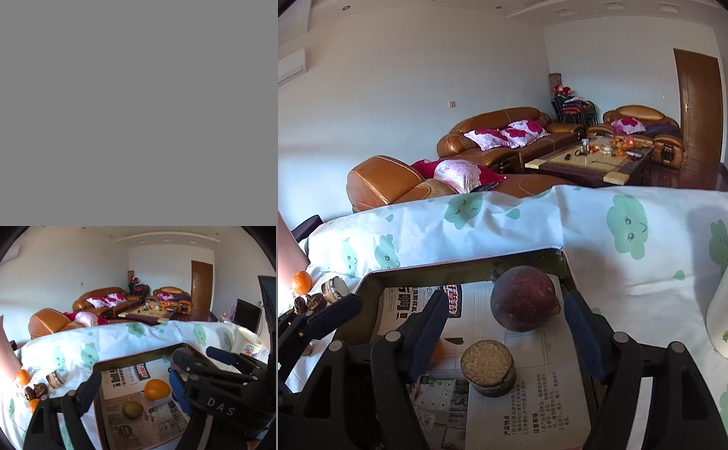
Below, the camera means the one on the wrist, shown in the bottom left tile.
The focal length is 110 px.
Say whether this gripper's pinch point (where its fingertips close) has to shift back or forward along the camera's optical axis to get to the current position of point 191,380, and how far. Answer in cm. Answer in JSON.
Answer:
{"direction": "back", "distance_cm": 6.7}

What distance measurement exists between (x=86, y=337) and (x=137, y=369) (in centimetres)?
13.6

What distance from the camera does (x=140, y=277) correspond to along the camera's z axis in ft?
12.467

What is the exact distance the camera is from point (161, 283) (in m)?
3.604

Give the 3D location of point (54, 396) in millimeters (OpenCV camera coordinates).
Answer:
(-161, 105, 147)

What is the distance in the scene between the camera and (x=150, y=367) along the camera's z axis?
211mm

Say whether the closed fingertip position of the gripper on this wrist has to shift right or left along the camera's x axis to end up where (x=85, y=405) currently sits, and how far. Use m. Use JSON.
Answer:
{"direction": "left", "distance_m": 0.039}

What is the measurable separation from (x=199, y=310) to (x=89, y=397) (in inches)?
181.33

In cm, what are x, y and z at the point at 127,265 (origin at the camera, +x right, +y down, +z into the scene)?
(-30.0, -334.5, 362.7)

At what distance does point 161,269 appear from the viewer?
3.300m

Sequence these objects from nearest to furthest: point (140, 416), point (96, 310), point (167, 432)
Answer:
1. point (167, 432)
2. point (140, 416)
3. point (96, 310)

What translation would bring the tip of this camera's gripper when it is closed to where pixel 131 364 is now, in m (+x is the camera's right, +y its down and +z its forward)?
(-0.006, 0.006, 0.074)

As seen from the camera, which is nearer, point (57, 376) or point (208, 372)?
point (208, 372)

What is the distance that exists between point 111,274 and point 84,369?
3758 millimetres

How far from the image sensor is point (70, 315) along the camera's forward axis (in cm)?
116.7

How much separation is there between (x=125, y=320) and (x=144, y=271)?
3.405 m

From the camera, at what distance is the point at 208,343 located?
9.56 inches

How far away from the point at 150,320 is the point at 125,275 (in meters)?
3.404

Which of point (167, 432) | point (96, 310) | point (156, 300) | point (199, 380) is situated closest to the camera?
point (199, 380)

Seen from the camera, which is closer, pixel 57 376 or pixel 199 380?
pixel 199 380

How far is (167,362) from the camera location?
8.78 inches

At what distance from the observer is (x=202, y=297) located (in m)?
3.251

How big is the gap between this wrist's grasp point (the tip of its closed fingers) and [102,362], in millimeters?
71

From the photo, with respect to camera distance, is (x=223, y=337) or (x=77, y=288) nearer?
(x=223, y=337)

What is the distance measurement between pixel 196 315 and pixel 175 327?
3.594m

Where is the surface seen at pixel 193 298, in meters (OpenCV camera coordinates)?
(2.312, -1.805, 3.409)

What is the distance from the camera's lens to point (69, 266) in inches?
64.44
